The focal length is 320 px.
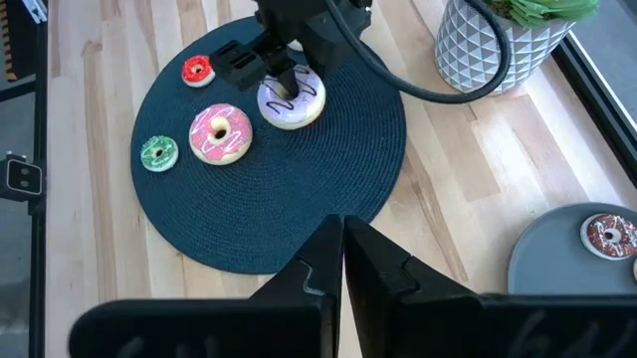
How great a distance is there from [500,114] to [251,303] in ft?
1.50

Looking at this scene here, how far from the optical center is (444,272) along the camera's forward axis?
363 mm

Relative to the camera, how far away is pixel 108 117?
48.1 cm

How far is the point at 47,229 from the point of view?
1.434ft

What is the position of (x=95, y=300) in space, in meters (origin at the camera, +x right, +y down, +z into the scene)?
(-0.275, 0.154, 0.399)

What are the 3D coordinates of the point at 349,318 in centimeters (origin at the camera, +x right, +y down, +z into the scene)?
(3.7, 15.8, 36.0)

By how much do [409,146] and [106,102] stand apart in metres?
0.45

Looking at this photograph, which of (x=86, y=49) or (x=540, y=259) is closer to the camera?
(x=540, y=259)

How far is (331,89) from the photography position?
446 millimetres

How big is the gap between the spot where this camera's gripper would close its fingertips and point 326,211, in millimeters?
288

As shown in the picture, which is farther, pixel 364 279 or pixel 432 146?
pixel 432 146

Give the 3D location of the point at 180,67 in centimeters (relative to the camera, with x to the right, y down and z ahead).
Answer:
(-20.5, -16.7, 48.7)

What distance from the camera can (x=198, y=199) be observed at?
42.0cm

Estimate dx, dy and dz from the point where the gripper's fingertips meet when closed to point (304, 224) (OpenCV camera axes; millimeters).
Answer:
(-25, 39, 286)

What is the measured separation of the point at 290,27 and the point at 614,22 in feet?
5.80

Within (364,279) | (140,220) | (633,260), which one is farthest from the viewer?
(140,220)

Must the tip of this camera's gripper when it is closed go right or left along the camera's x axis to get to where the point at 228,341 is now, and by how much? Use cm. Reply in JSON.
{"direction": "left", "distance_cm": 2.0}

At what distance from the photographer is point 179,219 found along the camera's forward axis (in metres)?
0.41

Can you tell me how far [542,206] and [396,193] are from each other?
16.7cm

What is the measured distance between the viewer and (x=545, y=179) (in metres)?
0.38

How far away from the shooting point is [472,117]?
414mm

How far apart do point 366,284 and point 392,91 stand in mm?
395

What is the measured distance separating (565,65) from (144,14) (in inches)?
24.92

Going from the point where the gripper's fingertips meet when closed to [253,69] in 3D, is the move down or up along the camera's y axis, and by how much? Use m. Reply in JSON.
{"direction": "up", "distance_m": 0.119}

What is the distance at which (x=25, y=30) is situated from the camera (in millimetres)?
1719

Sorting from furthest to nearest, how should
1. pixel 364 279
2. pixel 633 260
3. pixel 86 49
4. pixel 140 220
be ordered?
pixel 86 49 > pixel 140 220 > pixel 633 260 > pixel 364 279
